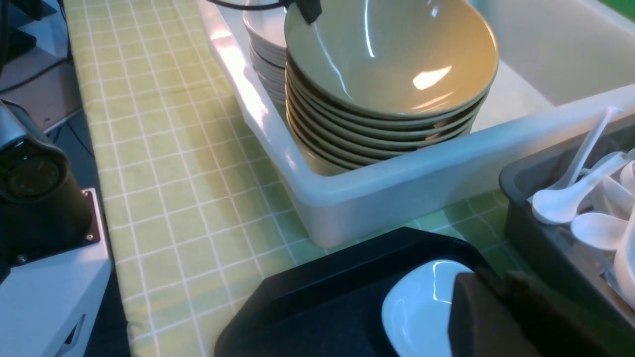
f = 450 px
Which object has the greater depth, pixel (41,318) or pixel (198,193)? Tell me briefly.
Probably pixel (198,193).
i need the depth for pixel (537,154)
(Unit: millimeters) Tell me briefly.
507 mm.
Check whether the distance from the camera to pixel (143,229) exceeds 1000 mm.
nope
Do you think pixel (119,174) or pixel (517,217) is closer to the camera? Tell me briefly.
Pixel (517,217) sits closer.
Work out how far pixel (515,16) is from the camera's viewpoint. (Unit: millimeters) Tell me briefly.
Roughly 741 mm from the viewpoint.
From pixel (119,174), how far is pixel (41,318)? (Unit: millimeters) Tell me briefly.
Approximately 190 mm.
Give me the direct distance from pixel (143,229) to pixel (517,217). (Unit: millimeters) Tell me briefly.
About 425 mm.
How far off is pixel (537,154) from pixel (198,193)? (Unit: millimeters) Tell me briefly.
Best guess: 405 mm.
